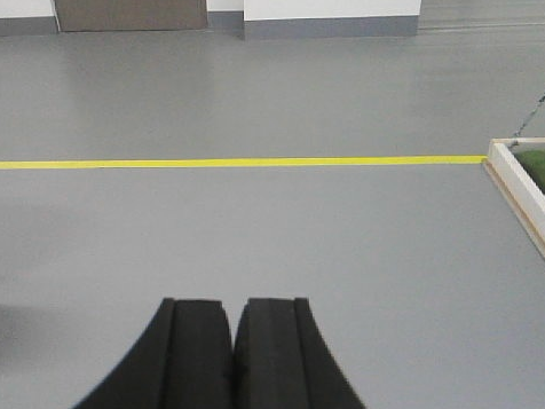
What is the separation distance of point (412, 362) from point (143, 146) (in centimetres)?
129.8

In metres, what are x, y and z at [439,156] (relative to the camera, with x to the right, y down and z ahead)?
(0.571, -0.167, 1.994)

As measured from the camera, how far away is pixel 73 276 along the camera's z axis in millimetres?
1481

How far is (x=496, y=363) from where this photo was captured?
123.6cm

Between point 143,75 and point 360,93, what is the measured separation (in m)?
1.054

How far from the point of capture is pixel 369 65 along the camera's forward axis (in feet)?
9.042

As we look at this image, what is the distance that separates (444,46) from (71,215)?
2118mm

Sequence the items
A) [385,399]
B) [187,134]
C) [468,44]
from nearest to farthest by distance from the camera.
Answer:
1. [385,399]
2. [187,134]
3. [468,44]

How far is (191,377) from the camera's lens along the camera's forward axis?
0.359ft

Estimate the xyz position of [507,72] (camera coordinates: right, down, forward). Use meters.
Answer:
(1.053, -0.594, 2.622)

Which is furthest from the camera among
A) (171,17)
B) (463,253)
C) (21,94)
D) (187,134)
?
(171,17)

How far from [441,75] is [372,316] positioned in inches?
64.02

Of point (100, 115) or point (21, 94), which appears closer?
point (100, 115)

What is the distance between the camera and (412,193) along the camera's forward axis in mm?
1799

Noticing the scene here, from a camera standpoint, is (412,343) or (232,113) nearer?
(412,343)

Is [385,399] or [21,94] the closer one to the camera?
[385,399]

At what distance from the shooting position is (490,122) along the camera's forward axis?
221.0 cm

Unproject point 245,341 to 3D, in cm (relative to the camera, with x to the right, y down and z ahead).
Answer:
(-0.6, 2.8, 11.6)

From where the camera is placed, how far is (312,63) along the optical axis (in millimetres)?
2810

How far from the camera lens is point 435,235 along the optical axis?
1.611m

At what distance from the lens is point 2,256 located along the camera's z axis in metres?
1.557

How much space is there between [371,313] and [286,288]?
21.5 centimetres

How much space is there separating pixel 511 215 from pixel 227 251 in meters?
0.826
